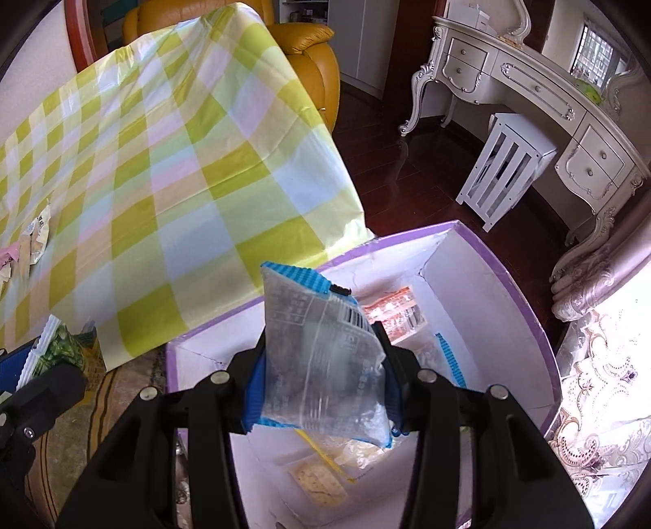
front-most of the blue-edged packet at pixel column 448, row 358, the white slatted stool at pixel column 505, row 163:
blue-edged packet
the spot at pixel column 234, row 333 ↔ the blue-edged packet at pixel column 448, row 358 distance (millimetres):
224
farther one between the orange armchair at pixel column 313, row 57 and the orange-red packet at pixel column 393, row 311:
orange armchair
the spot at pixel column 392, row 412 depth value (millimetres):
77
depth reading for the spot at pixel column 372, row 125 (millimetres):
1353
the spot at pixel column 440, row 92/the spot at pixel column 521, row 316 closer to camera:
spot at pixel column 521, row 316
